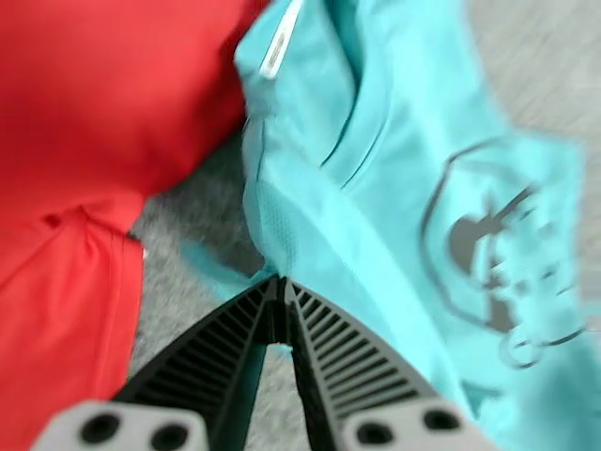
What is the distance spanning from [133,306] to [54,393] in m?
0.05

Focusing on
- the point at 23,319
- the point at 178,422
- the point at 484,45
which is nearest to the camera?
the point at 178,422

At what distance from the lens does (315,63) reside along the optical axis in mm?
225

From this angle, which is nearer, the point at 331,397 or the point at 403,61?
the point at 331,397

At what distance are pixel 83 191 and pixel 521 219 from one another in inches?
10.17

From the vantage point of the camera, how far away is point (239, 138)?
0.839 ft

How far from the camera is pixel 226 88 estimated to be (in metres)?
0.24

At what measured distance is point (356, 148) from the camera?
0.24 meters

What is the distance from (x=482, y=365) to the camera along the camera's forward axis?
255mm

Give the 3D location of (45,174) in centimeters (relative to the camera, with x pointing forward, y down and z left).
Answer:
(21.2, -2.3, 12.2)

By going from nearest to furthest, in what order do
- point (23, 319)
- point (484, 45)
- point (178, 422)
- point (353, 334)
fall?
point (178, 422) < point (353, 334) < point (23, 319) < point (484, 45)

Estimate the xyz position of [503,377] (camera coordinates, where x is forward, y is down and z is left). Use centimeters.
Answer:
(25.6, 9.4, -12.6)

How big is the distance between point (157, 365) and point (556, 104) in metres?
0.32

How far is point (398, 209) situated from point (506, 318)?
95mm

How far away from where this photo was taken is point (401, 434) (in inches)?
2.76

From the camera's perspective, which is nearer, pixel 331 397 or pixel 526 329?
pixel 331 397

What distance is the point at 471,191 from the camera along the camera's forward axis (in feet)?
0.87

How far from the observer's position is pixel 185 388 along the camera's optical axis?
0.09 meters

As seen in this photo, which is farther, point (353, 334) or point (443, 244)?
point (443, 244)

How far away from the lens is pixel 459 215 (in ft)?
0.86

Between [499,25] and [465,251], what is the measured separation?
6.52 inches

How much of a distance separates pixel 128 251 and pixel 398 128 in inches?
6.57

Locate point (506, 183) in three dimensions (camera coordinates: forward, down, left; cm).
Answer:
(27.4, -2.4, -13.7)
